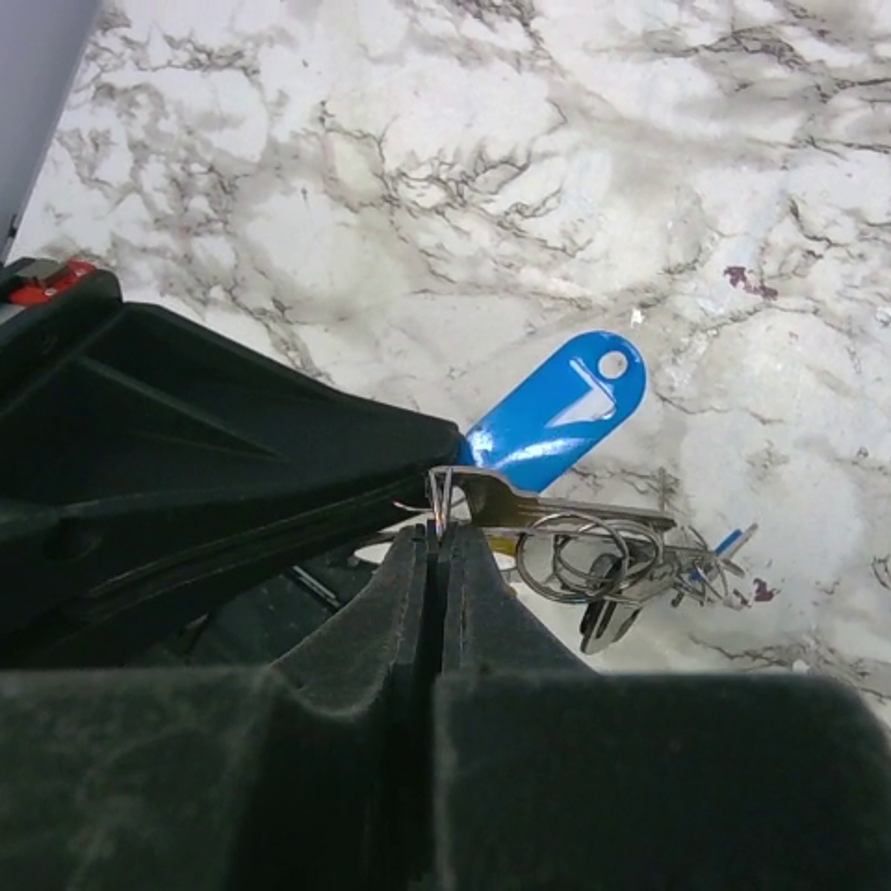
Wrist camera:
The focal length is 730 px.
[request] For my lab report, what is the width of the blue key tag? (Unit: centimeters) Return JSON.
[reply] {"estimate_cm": 2.2}
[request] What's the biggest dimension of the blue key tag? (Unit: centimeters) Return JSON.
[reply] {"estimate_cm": 4.0}
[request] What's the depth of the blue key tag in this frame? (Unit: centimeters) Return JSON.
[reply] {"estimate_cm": 15.7}
